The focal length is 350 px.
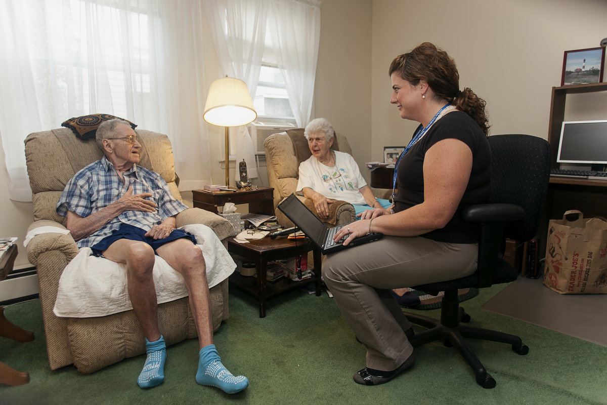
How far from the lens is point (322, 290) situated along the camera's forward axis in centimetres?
222

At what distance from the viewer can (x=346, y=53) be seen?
11.9ft

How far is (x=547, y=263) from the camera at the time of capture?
226 cm

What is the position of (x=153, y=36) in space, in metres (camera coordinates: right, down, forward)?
(-1.02, -1.13, 2.36)

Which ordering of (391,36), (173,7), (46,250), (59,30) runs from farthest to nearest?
(391,36), (173,7), (59,30), (46,250)

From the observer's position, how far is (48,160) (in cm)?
180

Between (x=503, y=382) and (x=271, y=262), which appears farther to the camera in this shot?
(x=271, y=262)

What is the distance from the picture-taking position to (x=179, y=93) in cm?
253

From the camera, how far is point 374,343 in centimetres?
127

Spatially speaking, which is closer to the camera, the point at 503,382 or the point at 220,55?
the point at 503,382

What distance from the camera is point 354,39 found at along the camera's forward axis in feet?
12.1

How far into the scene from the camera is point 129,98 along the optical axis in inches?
90.1

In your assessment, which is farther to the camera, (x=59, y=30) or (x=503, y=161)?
(x=59, y=30)

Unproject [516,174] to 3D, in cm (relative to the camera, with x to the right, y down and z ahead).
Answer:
(85, -11, 138)

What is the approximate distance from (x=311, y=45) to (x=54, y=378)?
10.0 ft

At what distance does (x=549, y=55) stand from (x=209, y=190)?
8.87 ft

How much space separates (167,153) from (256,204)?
2.72 ft

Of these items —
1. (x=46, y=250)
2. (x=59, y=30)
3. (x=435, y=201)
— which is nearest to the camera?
(x=435, y=201)

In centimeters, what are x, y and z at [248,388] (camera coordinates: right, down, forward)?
(-21, 69, 130)

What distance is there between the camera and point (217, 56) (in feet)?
8.95

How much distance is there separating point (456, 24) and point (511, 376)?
295cm

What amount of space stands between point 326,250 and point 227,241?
743mm

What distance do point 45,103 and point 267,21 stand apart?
5.93 ft
